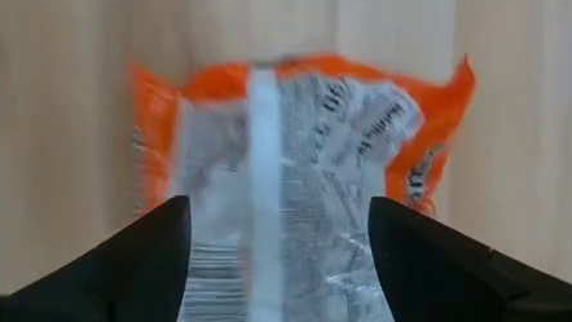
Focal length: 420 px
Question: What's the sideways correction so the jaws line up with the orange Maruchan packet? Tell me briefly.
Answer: Something like 0.3 inches to the right.

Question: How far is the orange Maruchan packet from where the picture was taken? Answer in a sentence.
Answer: I'd estimate 5.1 inches.

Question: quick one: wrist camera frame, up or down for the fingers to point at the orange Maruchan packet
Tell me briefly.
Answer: In the picture, up.

